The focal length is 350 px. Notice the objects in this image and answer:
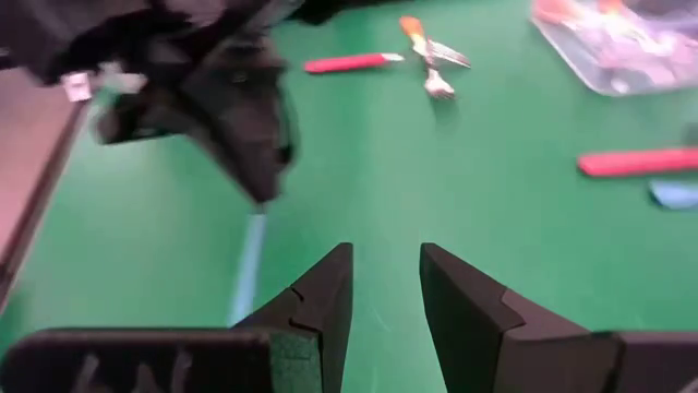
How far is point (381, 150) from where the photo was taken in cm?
34.8

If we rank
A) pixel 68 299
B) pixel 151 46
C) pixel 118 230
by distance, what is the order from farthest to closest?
pixel 118 230
pixel 68 299
pixel 151 46

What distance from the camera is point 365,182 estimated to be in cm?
32.5

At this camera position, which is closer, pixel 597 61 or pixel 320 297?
pixel 320 297

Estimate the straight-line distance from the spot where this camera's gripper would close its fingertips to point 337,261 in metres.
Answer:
0.02

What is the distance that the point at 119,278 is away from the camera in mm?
287

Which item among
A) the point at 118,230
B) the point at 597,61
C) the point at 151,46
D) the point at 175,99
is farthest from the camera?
the point at 597,61

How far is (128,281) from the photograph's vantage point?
0.937ft

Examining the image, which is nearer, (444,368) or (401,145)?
(444,368)

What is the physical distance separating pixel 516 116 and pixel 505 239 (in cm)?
14.9

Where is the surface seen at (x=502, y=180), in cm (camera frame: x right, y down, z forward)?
(13.6, -1.5, 31.5)

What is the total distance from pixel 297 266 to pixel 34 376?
0.25m

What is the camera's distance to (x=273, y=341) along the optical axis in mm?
36

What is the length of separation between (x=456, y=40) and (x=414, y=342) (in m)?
0.38

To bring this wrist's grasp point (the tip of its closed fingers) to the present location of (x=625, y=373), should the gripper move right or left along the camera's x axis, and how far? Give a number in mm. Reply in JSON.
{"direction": "right", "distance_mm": 17}

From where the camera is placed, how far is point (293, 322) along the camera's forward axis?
0.06 metres

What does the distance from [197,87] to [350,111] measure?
217 millimetres

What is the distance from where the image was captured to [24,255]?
1.005 ft

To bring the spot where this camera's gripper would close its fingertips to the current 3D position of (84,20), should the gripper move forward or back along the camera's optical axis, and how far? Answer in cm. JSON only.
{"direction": "forward", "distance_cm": 2.9}

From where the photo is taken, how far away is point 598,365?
0.126 feet

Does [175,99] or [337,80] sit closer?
[175,99]

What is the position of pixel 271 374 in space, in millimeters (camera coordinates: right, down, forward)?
(-8, 18, 35)

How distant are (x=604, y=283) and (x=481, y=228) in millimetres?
92

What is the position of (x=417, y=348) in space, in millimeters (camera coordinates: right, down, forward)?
(46, 102, 239)

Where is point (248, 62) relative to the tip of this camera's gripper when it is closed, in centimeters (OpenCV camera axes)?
(-6.6, -9.1, 8.2)

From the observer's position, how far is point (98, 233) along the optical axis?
315 millimetres

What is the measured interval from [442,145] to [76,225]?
0.35 metres
